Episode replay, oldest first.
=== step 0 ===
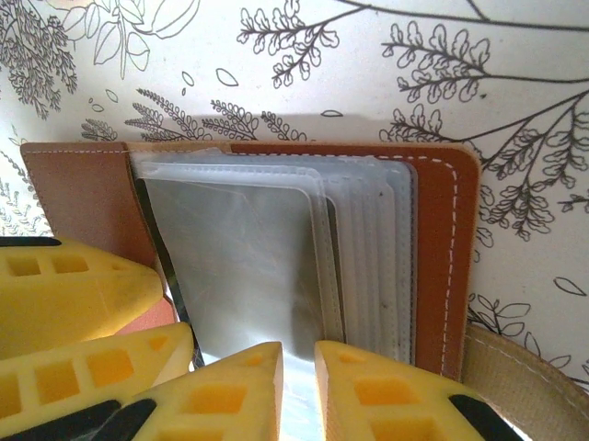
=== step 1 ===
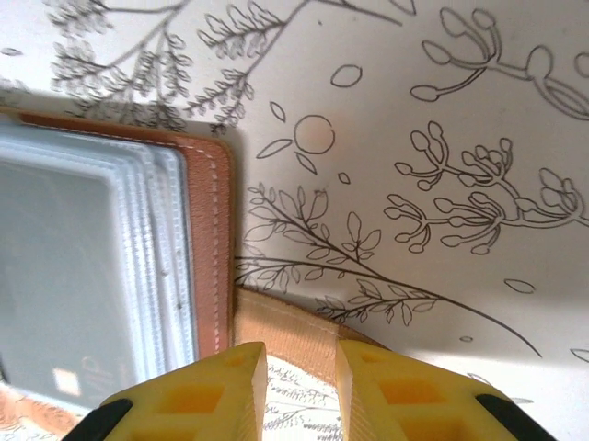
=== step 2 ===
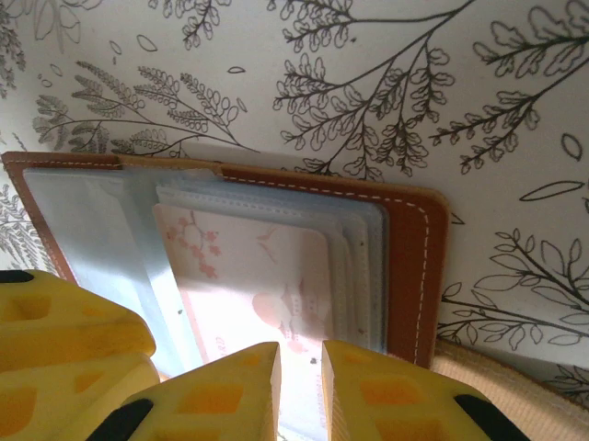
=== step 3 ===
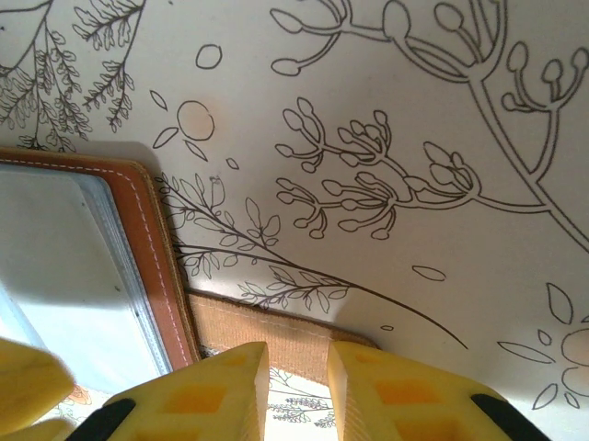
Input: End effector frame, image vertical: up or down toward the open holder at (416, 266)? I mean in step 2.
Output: Move up in the image.
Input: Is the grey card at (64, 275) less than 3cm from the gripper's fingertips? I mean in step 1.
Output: No
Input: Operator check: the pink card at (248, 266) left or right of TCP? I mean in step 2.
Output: Left, judging by the image.
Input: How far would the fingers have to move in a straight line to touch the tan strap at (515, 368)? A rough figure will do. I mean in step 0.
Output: Approximately 5cm.
